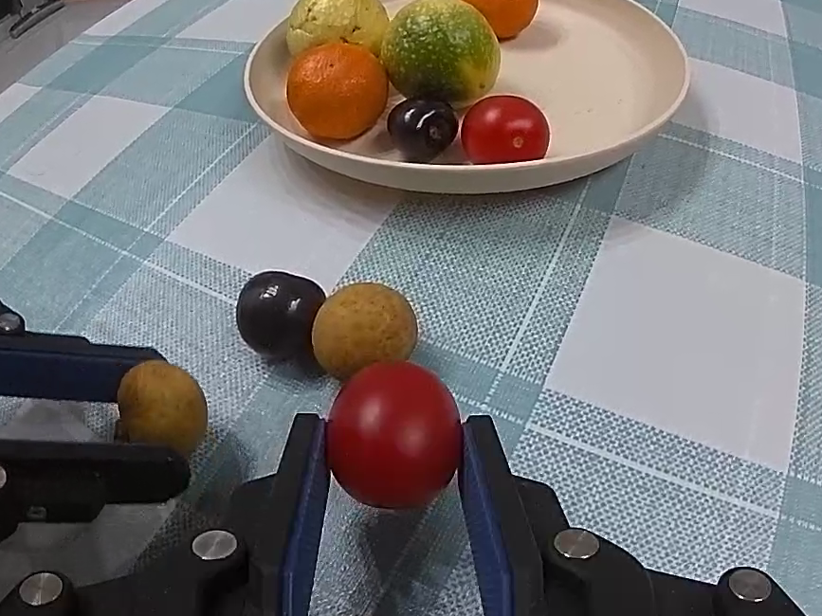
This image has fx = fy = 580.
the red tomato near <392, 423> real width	0.027 m
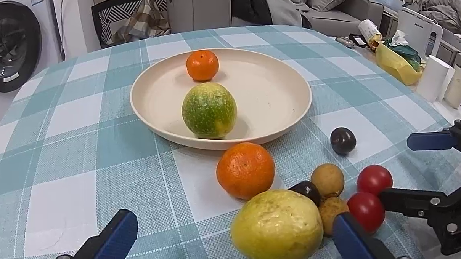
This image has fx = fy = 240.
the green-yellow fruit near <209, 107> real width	0.047 m
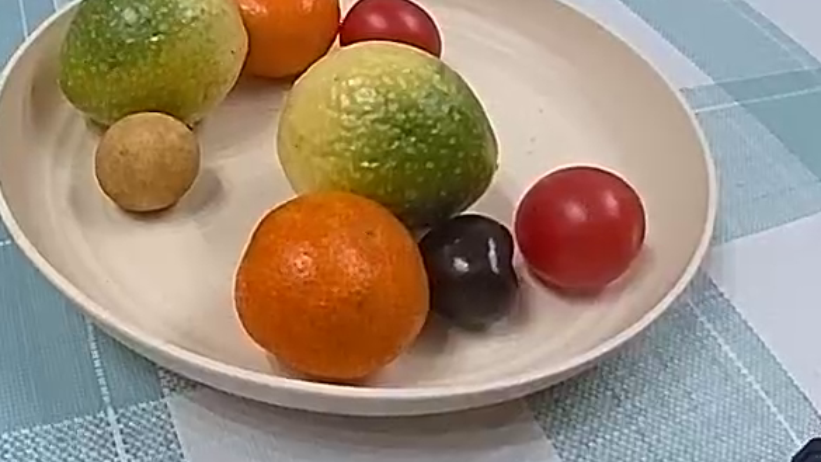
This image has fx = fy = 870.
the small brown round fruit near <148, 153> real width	0.026 m
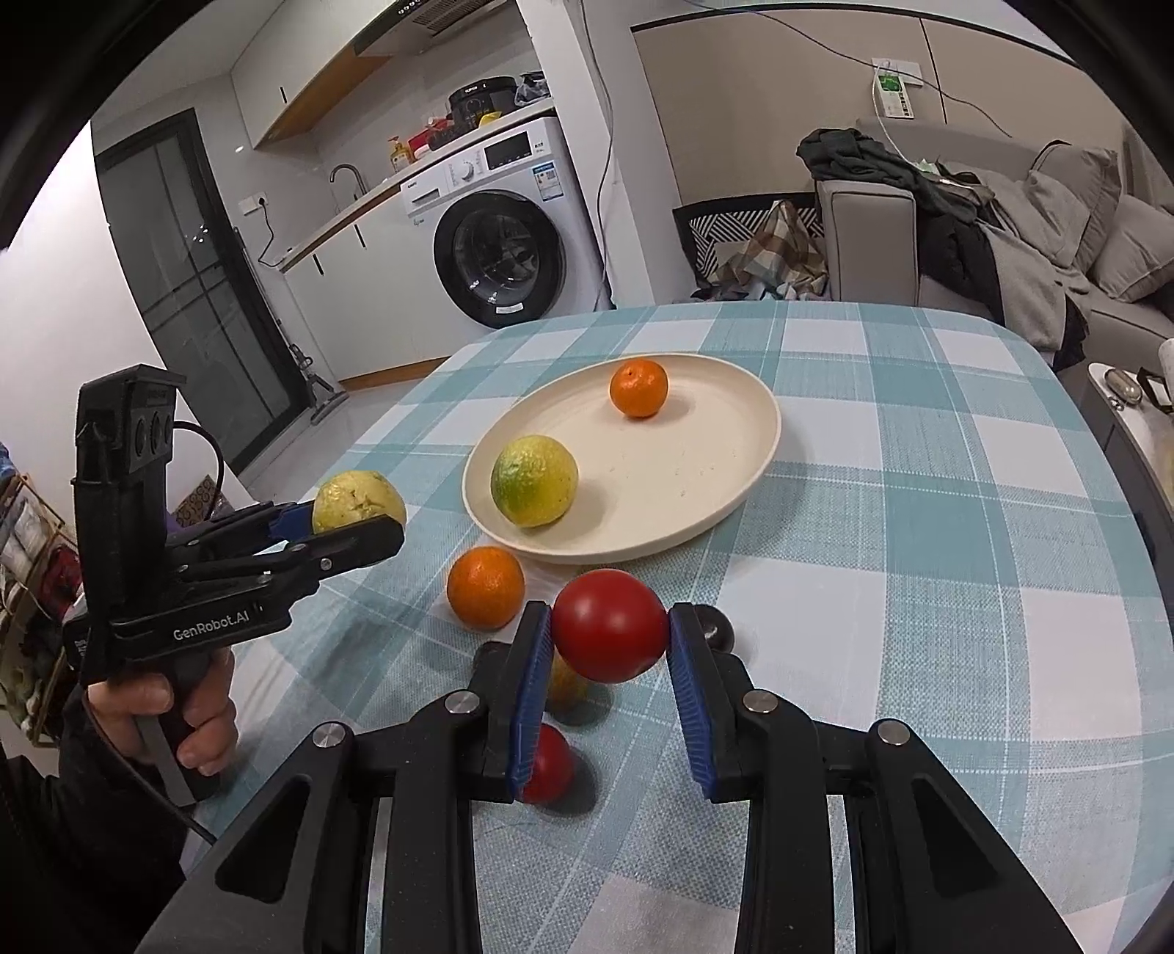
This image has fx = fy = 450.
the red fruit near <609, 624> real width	0.029 m
